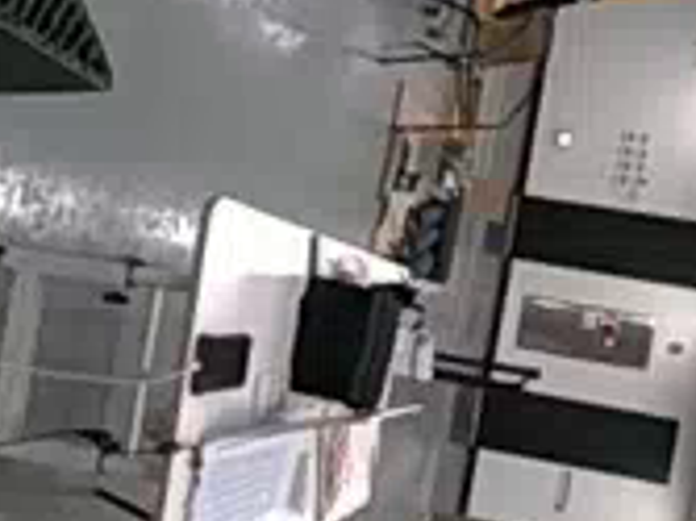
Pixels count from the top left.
Input: How far are the spot at pixel [627, 298] and the spot at pixel [548, 227] from each other?
Options: 1.1 m | 1.8 m
Output: 1.1 m
Input: Find the distance between the spot at pixel [368, 439] and the camera.
Options: 4.5 m | 2.1 m | 3.1 m | 6.6 m
Output: 2.1 m
Input: distance camera the spot at pixel [210, 402]
Options: 1.2 m | 0.8 m
Output: 1.2 m
Input: Which would the camera see as farther away: the spot at pixel [577, 177] or the spot at pixel [235, 177]?
Options: the spot at pixel [235, 177] | the spot at pixel [577, 177]
Output: the spot at pixel [577, 177]
Input: From this vantage point, how far off is the spot at pixel [627, 298]?
Options: 8.7 m | 18.1 m
Output: 8.7 m
Input: What depth would a depth sensor at the camera report for the spot at pixel [664, 414]?
Options: 2.9 m | 8.6 m | 5.0 m
Output: 8.6 m
Input: Please tell me the depth of the spot at pixel [548, 227] as seen from the camera.
Options: 8.9 m | 42.5 m | 19.4 m | 93.1 m
Output: 8.9 m
Input: Next, the distance between the spot at pixel [664, 414] and the spot at pixel [235, 177].
Options: 1.5 m | 2.5 m | 4.1 m | 6.9 m
Output: 6.9 m
